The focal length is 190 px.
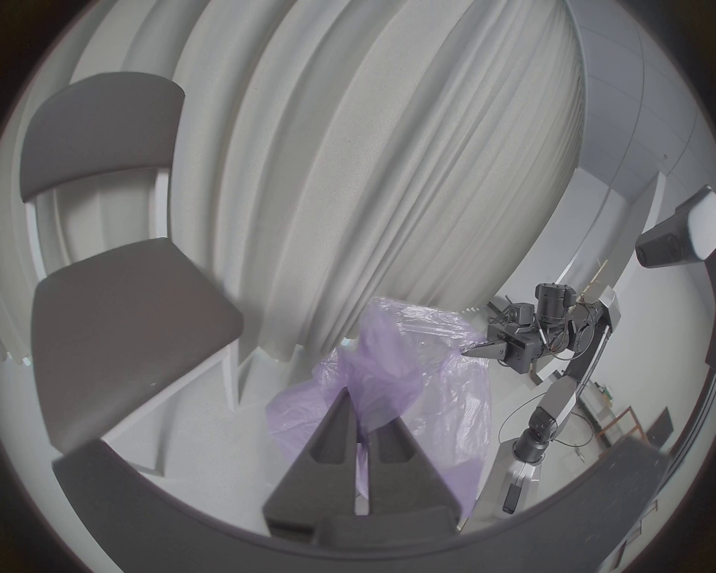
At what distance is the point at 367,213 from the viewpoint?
504mm

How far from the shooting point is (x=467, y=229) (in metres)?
0.807

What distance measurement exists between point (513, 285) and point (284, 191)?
2951mm

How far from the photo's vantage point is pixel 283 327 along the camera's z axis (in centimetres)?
61.8

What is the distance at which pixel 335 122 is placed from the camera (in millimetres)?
343

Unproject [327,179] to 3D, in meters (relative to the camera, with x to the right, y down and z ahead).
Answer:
(-0.069, -0.248, 0.406)

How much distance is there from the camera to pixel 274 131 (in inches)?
9.56

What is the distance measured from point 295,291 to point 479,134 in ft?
2.652

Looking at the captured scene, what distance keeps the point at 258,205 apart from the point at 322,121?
0.224 meters

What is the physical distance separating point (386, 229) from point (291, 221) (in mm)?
261

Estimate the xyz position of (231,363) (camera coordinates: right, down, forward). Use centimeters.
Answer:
(-27.2, 16.3, 34.8)

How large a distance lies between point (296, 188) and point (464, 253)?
90.0cm

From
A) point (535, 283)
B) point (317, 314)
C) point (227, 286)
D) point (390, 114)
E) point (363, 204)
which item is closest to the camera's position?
point (390, 114)

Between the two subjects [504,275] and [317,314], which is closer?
[317,314]

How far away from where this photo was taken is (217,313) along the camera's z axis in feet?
0.933

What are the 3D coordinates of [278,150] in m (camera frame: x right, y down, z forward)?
(-0.141, -0.241, 0.280)

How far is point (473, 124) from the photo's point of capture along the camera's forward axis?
16.94 inches

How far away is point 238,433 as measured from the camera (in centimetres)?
44.6

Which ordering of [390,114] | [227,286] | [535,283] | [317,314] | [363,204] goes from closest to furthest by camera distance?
[390,114], [227,286], [363,204], [317,314], [535,283]

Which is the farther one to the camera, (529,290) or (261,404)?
(529,290)

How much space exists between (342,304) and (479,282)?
4.571 ft

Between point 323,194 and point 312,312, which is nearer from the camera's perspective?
point 323,194

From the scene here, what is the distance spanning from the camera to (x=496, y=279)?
1.889m
